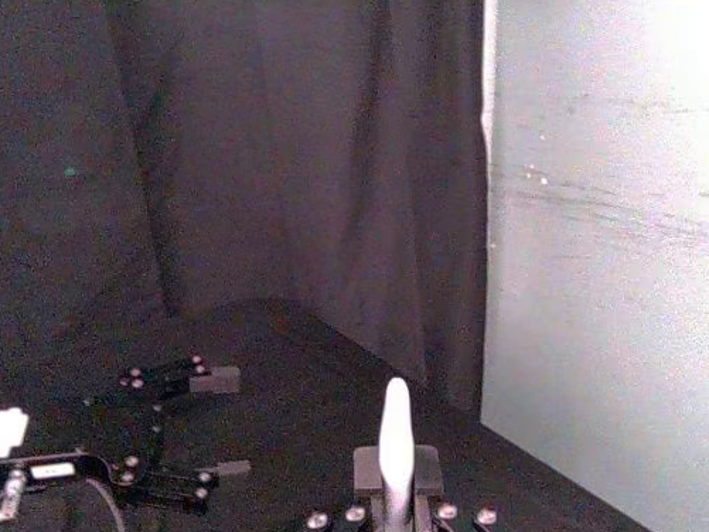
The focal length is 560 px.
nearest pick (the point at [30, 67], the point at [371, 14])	the point at [30, 67]
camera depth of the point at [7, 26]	61.7 centimeters
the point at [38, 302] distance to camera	72.4 centimeters
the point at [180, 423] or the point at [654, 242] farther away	the point at [654, 242]
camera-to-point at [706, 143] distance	59.5 centimeters
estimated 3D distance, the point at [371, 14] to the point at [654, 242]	48.1 centimeters
